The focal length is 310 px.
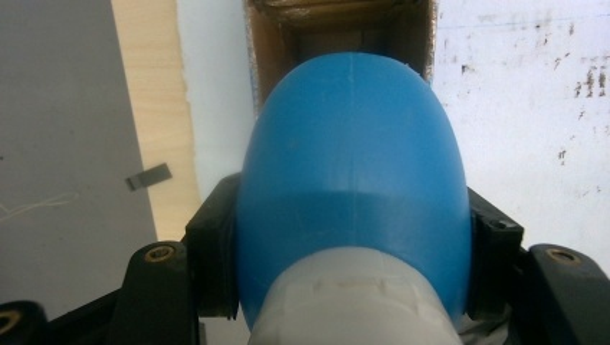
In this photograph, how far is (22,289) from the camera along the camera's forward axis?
1.285 m

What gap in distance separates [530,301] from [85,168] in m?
1.341

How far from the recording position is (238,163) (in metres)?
0.378

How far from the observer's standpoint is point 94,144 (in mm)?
1084

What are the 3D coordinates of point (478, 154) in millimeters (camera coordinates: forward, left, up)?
(345, -192, 20)

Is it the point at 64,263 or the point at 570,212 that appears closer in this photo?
the point at 570,212

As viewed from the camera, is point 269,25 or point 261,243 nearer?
point 261,243

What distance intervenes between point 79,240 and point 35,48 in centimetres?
69.7

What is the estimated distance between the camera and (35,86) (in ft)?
3.462

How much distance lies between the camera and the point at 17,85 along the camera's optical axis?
41.73 inches

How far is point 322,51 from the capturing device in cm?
32.8

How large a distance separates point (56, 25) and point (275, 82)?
1175 mm

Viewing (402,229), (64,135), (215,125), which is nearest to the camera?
(402,229)

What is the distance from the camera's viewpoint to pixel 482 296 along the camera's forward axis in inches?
3.04

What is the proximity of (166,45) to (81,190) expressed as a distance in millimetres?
1044

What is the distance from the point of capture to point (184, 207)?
0.417m

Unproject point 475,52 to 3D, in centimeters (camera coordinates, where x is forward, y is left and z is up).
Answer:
(31.8, -17.4, 12.4)
